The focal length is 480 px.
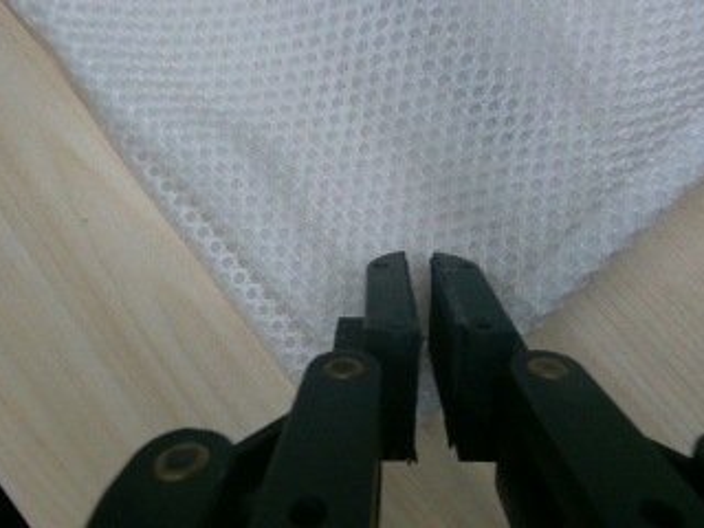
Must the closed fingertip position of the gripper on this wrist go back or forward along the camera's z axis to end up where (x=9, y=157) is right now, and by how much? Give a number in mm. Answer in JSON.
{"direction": "forward", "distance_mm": 25}

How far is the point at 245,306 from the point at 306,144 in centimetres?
4.0

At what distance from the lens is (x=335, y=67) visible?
10.7cm

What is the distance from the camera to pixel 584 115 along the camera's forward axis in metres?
0.100

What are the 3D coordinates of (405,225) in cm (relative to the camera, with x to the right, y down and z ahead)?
(1.2, -0.8, 10.5)

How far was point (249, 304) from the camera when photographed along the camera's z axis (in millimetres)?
107

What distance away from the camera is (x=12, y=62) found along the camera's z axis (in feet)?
0.451

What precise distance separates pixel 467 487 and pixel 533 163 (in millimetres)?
80

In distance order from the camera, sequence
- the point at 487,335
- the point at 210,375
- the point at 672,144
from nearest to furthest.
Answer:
the point at 487,335
the point at 672,144
the point at 210,375

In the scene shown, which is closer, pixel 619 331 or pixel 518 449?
pixel 518 449

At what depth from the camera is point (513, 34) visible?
0.102 meters

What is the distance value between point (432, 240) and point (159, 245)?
74 millimetres

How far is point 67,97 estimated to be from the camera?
135mm

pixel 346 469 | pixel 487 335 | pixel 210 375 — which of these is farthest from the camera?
pixel 210 375

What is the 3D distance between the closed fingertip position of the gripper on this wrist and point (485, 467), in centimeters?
4.7

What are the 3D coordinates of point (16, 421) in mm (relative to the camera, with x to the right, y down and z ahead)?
(-90, 42, 132)

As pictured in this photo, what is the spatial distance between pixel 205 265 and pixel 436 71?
0.073 meters

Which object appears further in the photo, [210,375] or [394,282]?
[210,375]

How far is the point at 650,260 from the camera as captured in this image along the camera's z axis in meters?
0.116

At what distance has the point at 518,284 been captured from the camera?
3.94 inches

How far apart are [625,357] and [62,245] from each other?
0.151 m

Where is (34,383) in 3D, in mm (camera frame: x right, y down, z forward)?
(-85, 32, 132)

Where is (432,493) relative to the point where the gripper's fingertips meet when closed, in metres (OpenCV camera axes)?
(0.005, 0.049, 0.007)

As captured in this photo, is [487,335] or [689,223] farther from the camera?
[689,223]

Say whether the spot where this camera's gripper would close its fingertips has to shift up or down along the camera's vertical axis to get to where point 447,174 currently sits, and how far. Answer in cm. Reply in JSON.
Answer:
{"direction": "up", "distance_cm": 2.8}

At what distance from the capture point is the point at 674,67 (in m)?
0.097
